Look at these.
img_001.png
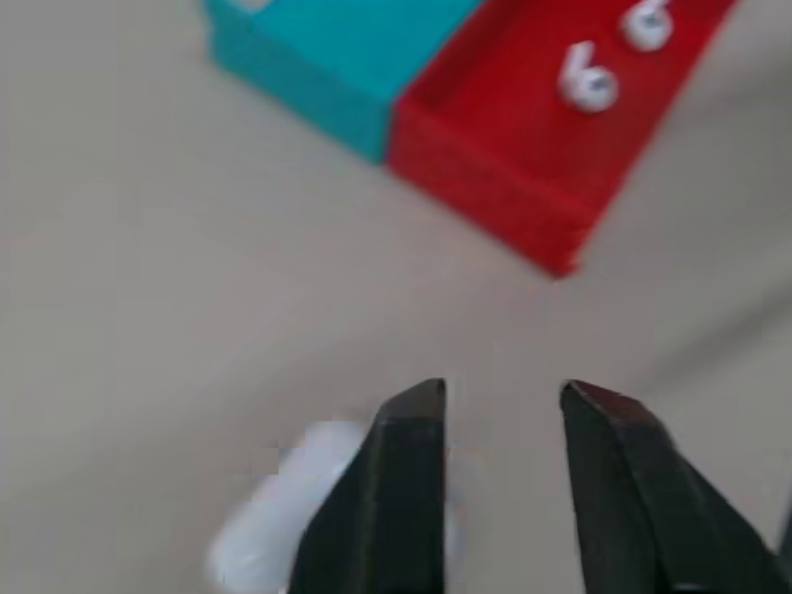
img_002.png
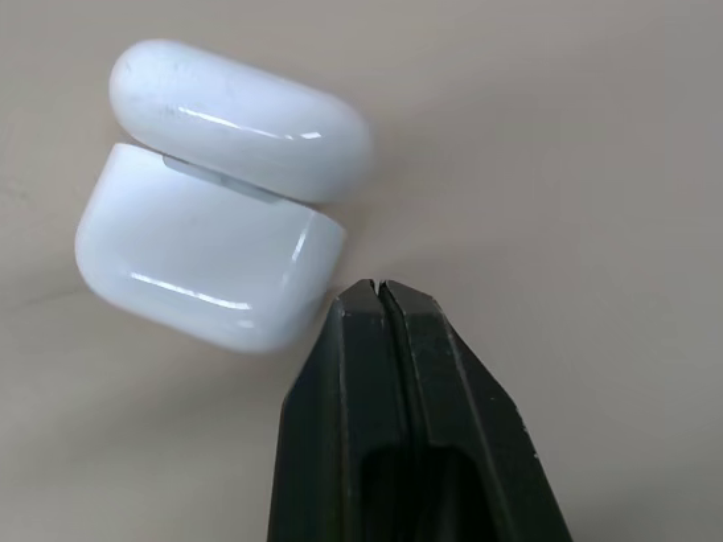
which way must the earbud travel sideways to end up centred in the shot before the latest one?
Left
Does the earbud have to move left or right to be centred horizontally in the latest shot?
Right
